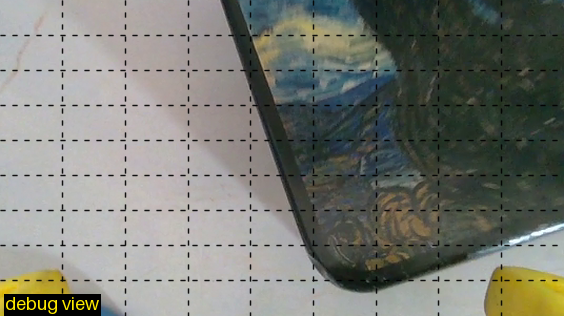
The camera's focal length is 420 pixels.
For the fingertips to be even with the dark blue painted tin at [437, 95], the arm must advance 0.036 meters.
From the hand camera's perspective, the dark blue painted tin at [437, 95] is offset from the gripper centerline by 0.034 meters up.
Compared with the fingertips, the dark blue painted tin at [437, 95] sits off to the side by 0.044 meters right.
